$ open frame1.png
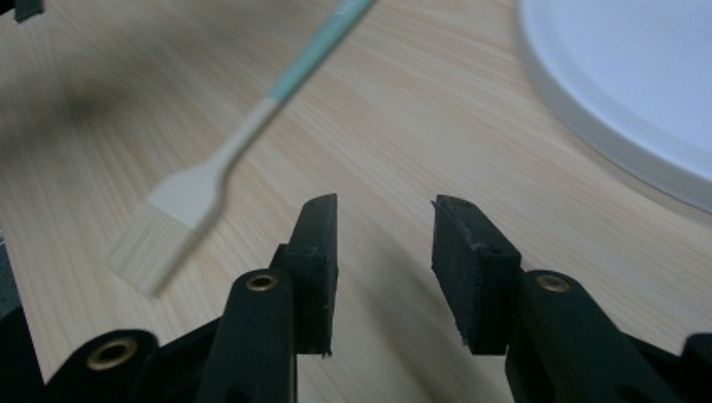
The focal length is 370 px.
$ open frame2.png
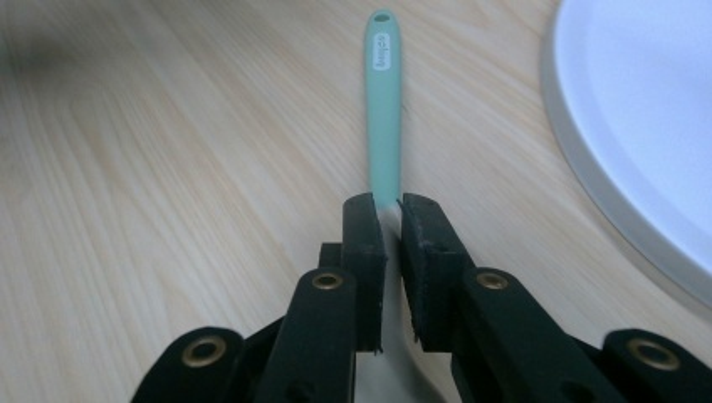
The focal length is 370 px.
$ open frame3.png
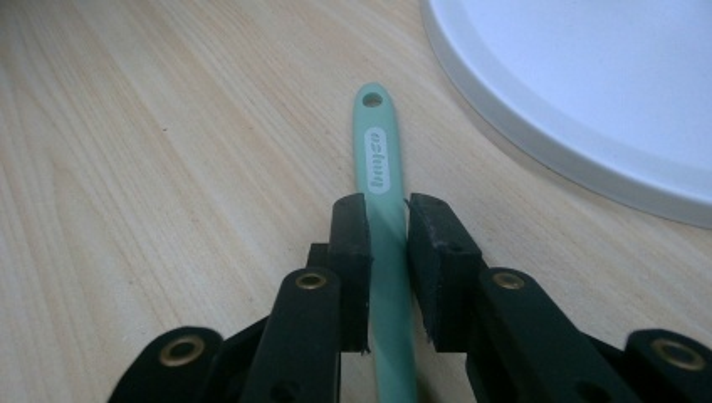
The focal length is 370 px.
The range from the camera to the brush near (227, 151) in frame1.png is 6.4 in.
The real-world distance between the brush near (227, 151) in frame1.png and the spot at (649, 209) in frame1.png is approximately 6.4 in.
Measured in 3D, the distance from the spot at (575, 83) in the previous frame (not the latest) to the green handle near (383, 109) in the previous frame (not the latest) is 3.0 in.
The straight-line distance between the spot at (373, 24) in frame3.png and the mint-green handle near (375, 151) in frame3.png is 3.1 in.
